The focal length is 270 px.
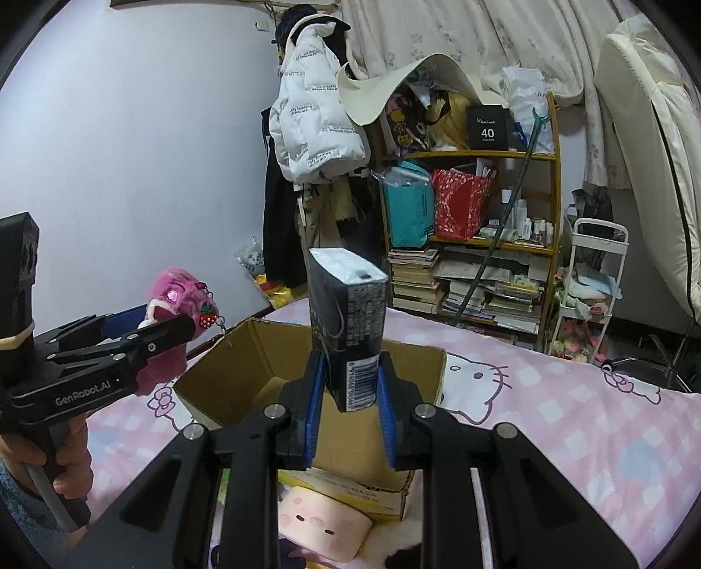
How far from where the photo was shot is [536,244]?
0.78 meters

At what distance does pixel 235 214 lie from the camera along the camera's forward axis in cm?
115.9

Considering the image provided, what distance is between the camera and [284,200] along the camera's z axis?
104.4 centimetres

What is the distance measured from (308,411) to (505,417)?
0.971ft

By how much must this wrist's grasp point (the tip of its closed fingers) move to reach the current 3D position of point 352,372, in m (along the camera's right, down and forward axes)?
(0.000, -0.005, -0.030)

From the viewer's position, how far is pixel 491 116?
675 mm

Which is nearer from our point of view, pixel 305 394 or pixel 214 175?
pixel 305 394

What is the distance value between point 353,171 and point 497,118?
565mm

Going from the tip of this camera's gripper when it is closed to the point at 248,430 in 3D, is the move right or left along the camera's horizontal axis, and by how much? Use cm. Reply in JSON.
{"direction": "left", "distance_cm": 3.0}

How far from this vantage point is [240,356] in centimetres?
32.1

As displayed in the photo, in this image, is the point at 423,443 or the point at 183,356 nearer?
the point at 423,443

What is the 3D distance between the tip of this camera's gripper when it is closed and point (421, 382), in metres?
0.16

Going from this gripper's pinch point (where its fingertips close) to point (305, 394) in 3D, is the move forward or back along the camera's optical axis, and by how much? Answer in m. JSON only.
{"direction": "back", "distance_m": 0.042}

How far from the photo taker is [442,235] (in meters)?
0.96

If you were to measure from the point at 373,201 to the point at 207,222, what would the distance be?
0.77 meters

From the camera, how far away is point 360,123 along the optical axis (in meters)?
0.73

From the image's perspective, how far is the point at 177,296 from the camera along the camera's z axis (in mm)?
155

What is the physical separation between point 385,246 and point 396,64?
0.89 meters

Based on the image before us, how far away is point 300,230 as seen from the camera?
110.3 cm

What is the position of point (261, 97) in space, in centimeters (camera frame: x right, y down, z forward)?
(-45.4, -100.8, 109.6)

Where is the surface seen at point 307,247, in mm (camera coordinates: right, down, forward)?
(-176, -186, 1148)

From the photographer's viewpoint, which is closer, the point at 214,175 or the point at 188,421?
the point at 188,421

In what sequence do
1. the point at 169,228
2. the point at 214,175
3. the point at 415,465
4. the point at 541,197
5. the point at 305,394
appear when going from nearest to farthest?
the point at 415,465, the point at 305,394, the point at 541,197, the point at 169,228, the point at 214,175

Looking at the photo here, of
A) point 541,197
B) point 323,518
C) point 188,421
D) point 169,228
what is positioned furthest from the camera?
point 169,228

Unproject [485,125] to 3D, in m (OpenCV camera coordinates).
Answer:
(0.461, -0.555, 0.701)

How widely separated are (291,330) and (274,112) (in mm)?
902

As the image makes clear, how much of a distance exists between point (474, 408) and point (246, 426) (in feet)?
1.00
